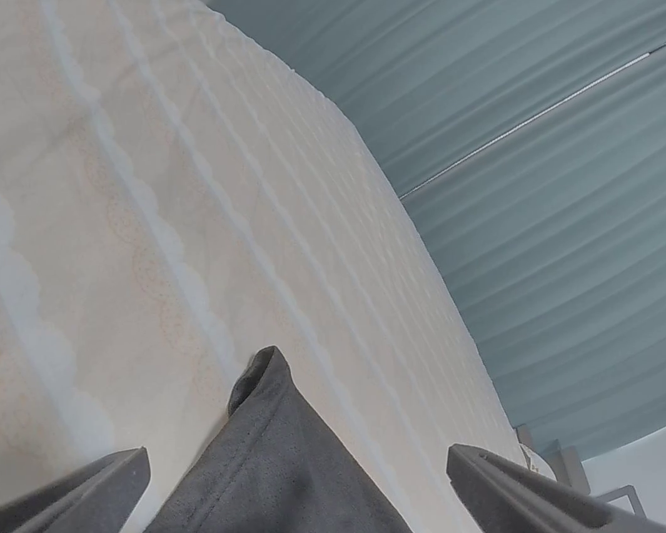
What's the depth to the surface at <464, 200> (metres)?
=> 1.399 m
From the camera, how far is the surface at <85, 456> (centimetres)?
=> 7.7 cm
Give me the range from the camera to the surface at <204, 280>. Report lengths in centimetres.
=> 16.5 cm
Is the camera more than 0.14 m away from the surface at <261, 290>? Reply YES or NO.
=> YES
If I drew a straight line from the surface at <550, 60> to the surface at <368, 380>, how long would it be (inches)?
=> 63.9 in
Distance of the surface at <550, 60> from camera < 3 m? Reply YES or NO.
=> YES
